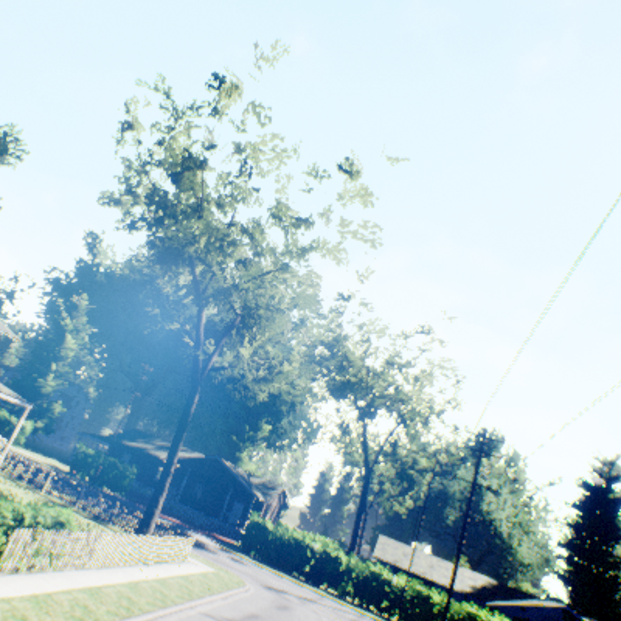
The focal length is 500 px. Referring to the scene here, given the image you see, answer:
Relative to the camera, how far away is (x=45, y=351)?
182ft

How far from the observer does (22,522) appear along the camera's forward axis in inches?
509

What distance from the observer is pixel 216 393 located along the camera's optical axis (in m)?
71.7

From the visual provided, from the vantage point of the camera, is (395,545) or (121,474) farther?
(395,545)

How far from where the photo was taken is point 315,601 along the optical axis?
3118cm

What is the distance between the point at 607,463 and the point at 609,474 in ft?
4.18

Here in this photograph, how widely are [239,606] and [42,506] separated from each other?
35.5ft

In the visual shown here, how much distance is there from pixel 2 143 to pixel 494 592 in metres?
65.1

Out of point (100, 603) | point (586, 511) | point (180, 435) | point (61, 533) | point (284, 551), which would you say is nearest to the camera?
point (100, 603)

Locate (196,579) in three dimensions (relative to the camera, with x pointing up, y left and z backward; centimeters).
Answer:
(-1231, 533, -2204)

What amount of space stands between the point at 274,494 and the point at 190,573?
3273 cm

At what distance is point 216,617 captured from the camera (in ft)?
58.7

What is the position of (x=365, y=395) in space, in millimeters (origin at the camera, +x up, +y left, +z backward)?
(-9160, -5432, -54616)

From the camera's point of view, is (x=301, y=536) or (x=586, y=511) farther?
(x=586, y=511)

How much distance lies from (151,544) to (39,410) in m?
39.7

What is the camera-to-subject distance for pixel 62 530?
14.6 metres

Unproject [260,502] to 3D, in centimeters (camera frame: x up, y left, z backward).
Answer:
(-2075, 583, -5318)

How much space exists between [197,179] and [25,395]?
136ft

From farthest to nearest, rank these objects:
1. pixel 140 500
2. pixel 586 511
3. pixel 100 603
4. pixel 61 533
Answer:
pixel 586 511
pixel 140 500
pixel 61 533
pixel 100 603

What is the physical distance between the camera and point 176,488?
54.4 meters

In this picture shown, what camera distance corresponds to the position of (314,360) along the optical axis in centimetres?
5858

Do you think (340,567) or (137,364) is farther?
(137,364)

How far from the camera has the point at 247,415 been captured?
7879 cm
